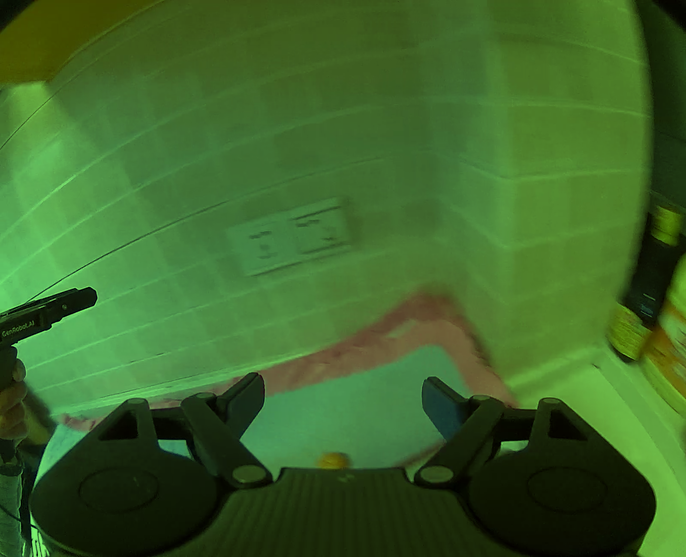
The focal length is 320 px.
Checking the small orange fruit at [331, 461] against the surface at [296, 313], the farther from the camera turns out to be the surface at [296, 313].
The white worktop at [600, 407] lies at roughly 385 mm from the camera.
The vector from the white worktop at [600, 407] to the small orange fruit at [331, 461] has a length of 439 mm.
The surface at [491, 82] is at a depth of 219 mm.
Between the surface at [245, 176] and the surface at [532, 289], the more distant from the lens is the surface at [245, 176].
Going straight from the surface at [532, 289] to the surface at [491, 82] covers 245 mm.
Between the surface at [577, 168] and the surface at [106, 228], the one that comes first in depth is the surface at [577, 168].
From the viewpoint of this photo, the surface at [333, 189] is 441 mm away.
